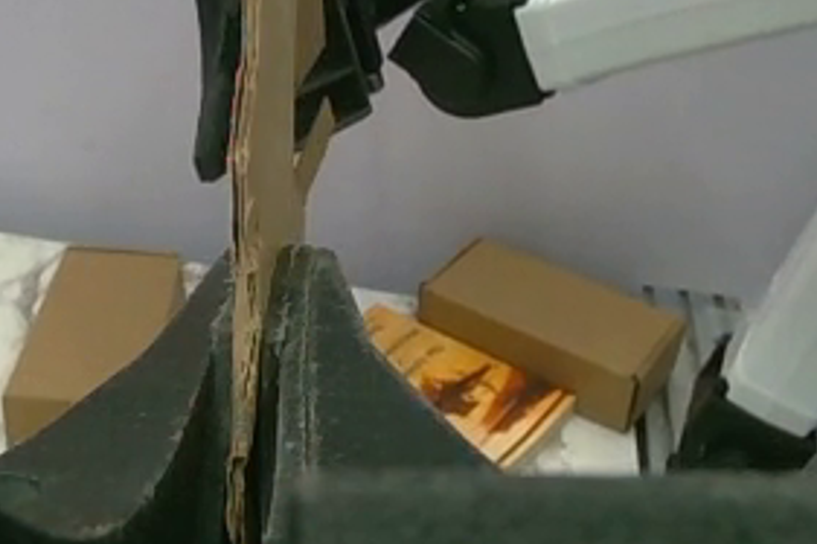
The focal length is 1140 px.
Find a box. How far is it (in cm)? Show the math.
Pixel: (539, 318)
Endpoints: (428, 279), (663, 380)
Span in pixels = √((663 − 428)² + (380 − 279)²) = 256 px
Physical span ≈ 18.9 cm
Distance from the camera = focal length × physical span ÷ span in pixels = 1140 × 18.9 ÷ 256 = 84.2 cm
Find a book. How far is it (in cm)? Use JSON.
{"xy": [507, 408], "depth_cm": 80.7}
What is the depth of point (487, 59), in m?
0.593
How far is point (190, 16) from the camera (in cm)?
93.8
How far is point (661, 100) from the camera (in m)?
0.900
